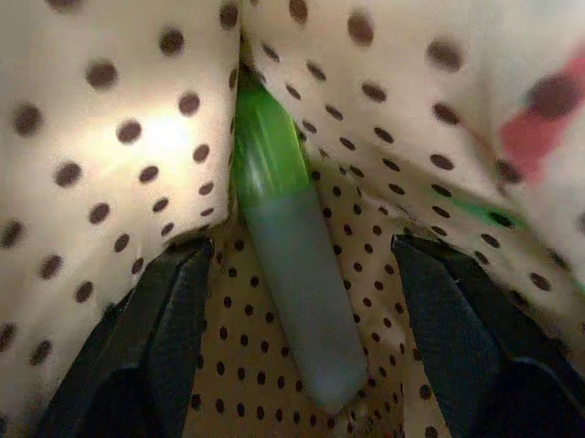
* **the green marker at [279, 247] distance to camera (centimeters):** 11
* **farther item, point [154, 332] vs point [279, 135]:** point [279, 135]
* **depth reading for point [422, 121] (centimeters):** 6
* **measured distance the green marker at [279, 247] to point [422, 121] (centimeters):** 6
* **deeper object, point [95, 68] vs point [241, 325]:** point [241, 325]
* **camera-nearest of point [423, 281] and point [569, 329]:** point [569, 329]
